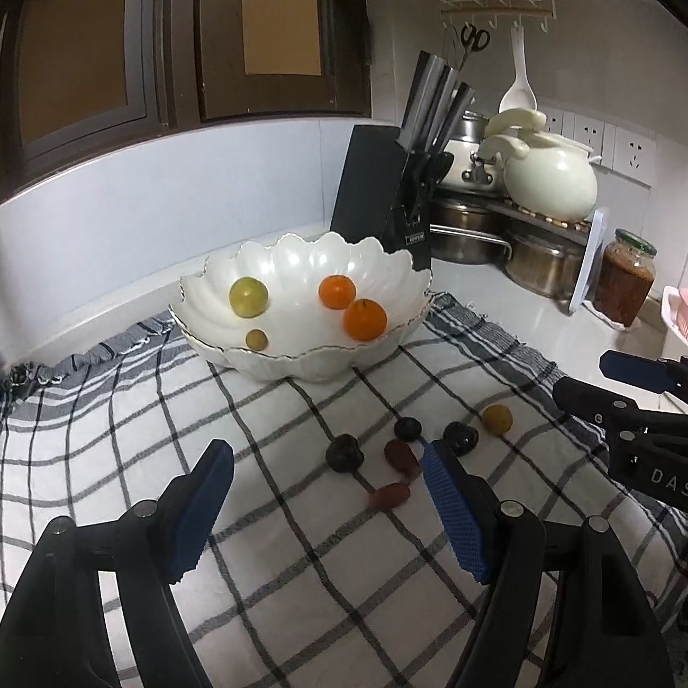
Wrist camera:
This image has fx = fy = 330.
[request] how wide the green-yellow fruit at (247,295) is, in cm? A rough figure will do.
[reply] 5 centimetres
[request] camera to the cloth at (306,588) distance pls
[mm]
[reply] 166 millimetres
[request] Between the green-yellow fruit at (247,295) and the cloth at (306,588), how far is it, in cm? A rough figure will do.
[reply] 31 centimetres
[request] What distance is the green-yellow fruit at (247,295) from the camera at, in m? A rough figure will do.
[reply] 0.37 metres
